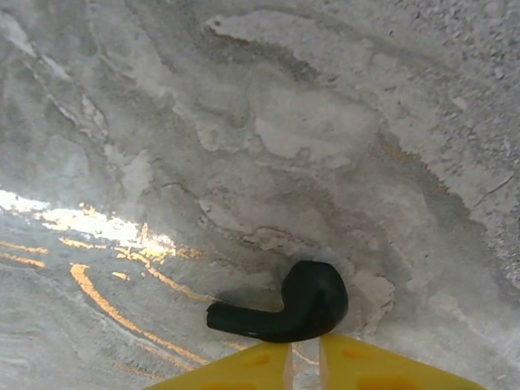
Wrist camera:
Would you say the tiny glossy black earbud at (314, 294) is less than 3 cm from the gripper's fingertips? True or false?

true

